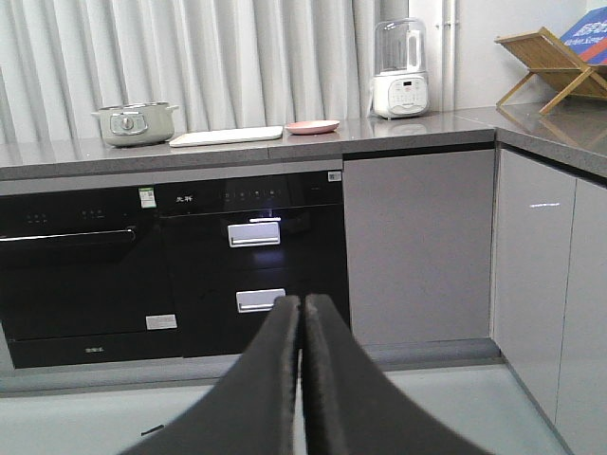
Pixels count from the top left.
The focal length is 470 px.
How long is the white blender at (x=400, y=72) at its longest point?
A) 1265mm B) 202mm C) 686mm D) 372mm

D) 372mm

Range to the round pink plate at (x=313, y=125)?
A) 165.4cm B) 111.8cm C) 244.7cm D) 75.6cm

A) 165.4cm

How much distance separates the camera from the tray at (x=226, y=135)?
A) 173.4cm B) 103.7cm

A) 173.4cm

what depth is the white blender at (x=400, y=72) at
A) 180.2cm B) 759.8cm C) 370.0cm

A) 180.2cm

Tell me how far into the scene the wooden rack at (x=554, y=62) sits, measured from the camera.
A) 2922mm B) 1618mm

B) 1618mm

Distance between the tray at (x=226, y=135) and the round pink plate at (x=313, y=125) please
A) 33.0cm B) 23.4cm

A) 33.0cm

